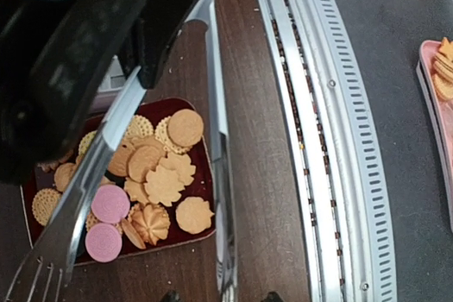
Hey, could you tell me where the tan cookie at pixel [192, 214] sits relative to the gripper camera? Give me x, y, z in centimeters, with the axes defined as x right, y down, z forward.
[-2.8, 6.5, 31.4]
